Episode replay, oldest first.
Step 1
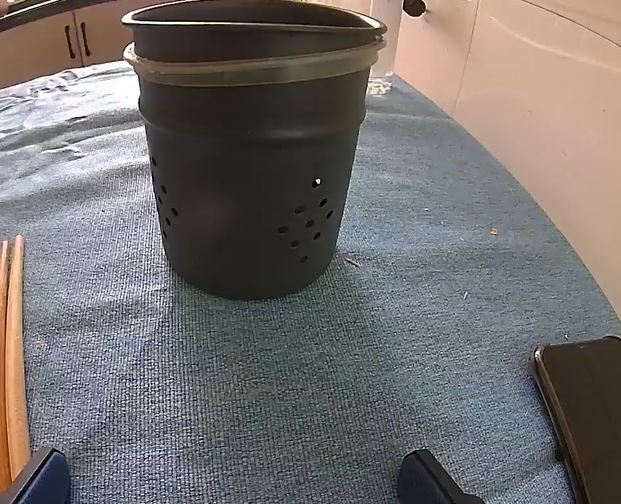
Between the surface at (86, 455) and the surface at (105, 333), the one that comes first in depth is the surface at (86, 455).
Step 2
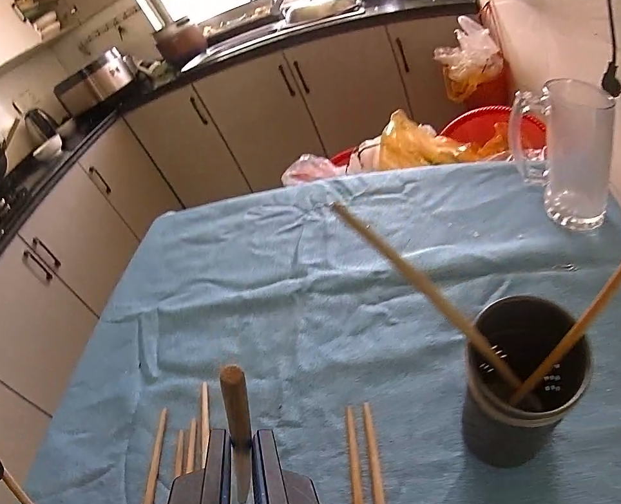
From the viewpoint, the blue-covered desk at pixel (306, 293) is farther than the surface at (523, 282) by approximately 0.07 metres.
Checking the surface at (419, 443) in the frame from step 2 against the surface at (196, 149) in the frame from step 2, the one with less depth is the surface at (419, 443) in the frame from step 2.
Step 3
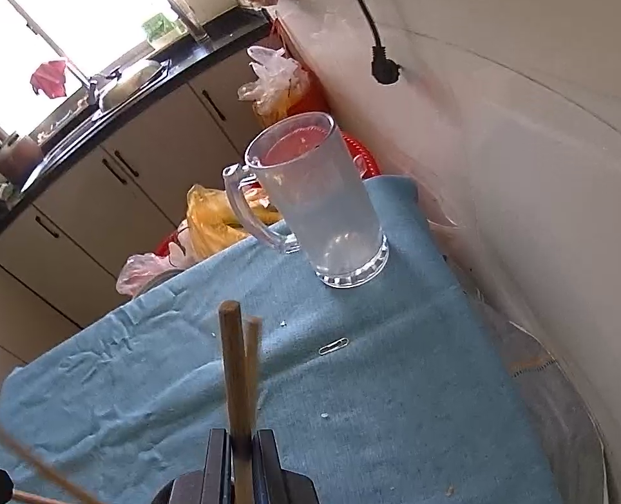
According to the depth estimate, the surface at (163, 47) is 1.53 metres from the camera.
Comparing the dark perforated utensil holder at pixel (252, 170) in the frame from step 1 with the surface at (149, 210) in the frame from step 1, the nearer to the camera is the dark perforated utensil holder at pixel (252, 170) in the frame from step 1.
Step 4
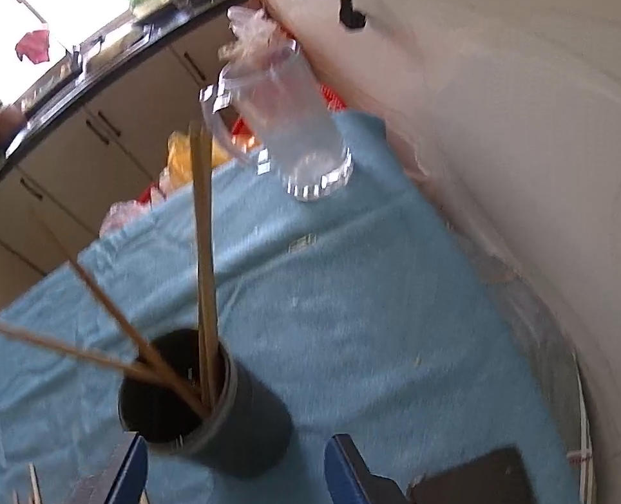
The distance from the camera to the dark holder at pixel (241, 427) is 0.21 metres.
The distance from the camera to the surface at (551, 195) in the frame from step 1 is 0.37 metres.
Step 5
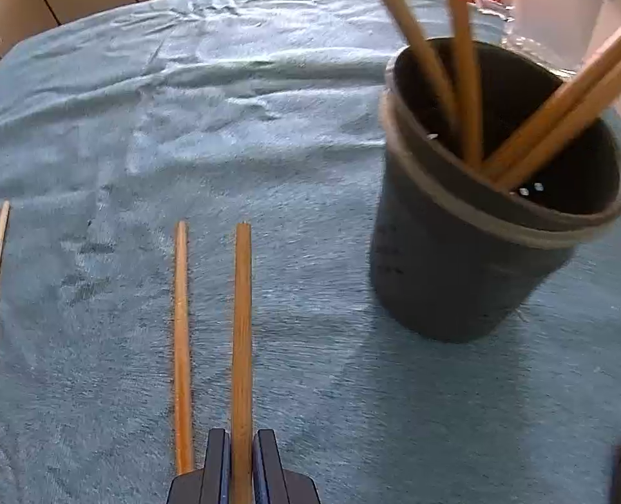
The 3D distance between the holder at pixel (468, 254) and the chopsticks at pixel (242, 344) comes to 0.08 metres.
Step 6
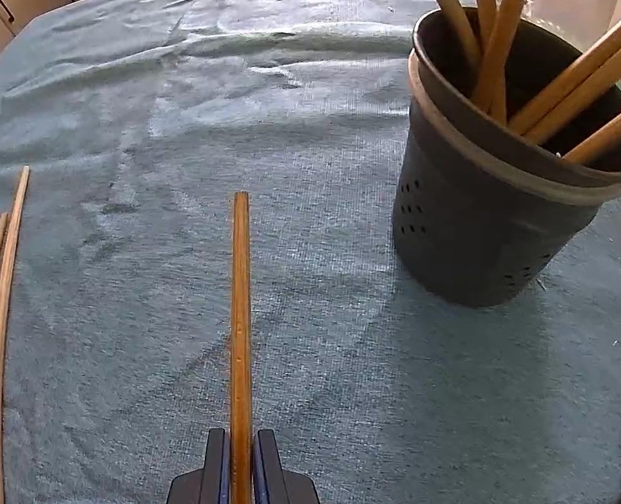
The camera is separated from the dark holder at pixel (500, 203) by 0.11 metres.
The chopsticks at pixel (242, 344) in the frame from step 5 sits 0.13 metres from the camera.
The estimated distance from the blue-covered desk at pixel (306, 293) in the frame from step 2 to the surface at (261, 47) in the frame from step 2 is 1.17 metres.
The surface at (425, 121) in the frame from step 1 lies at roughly 0.34 metres from the camera.
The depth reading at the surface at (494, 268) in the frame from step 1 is 0.20 metres.
